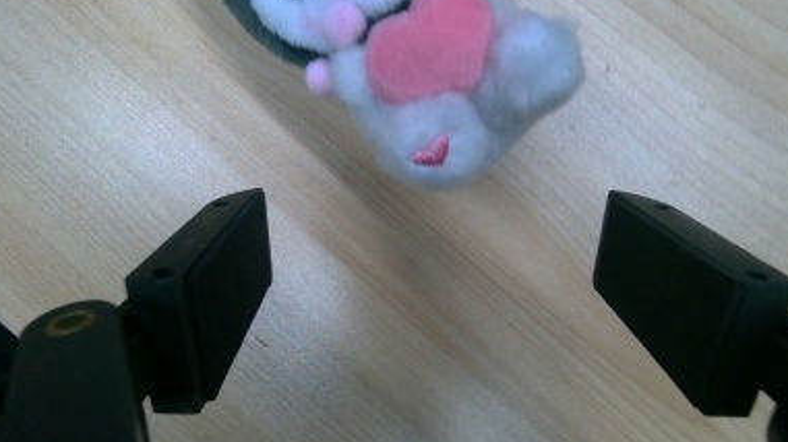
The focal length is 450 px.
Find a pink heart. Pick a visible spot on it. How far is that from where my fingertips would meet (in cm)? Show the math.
Where the fingertips would meet: at (431, 226), depth ≈ 11.2 cm
Pink heart: at (429, 40), depth ≈ 9.5 cm
Forward = object depth - fingertip depth = 9.5 - 11.2 = -1.7 cm
Right of the fingertips ≈ -0.2 cm
Down from the fingertips ≈ -4.0 cm
Total distance = √(forward² + right² + down²) = √((-1.7)² + (-0.2)² + (-4.0)²) = 4.4 cm
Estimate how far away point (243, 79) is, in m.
0.15
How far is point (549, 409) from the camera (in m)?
0.15
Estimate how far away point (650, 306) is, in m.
0.08
